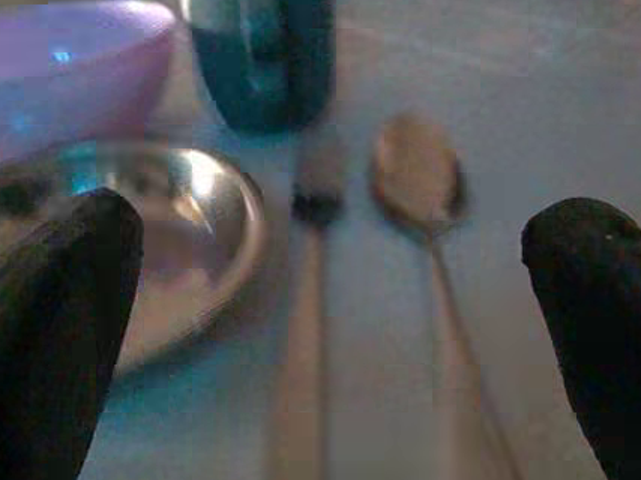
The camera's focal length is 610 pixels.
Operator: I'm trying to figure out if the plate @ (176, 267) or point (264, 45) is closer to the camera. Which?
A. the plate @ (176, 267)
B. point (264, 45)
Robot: A. the plate @ (176, 267)
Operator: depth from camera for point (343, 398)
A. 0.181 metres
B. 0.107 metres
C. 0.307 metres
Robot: A. 0.181 metres
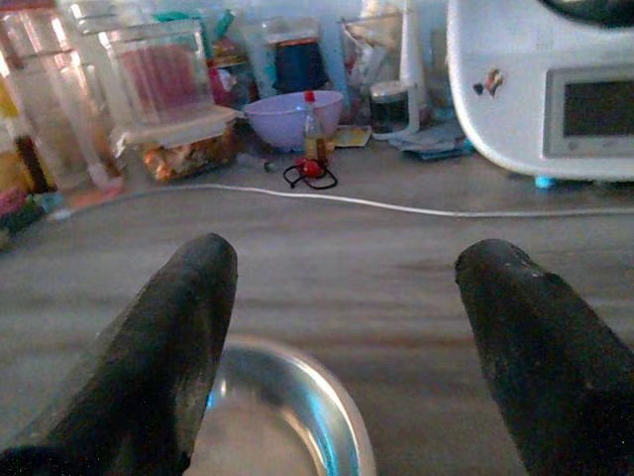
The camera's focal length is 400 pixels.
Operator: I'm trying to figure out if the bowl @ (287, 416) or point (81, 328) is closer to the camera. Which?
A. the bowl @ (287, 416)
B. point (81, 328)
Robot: A. the bowl @ (287, 416)
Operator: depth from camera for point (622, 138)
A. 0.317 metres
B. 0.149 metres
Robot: A. 0.317 metres
